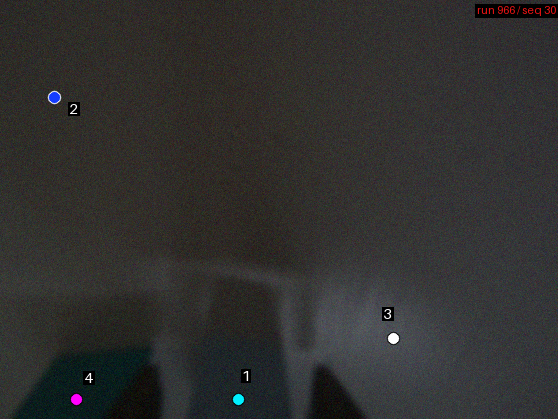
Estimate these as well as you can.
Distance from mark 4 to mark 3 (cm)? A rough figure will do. roughly 11 cm
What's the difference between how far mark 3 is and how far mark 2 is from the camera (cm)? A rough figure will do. roughly 4 cm
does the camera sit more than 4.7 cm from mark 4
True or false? true
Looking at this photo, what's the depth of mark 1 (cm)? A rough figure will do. roughly 8 cm
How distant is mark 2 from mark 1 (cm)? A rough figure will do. roughly 9 cm
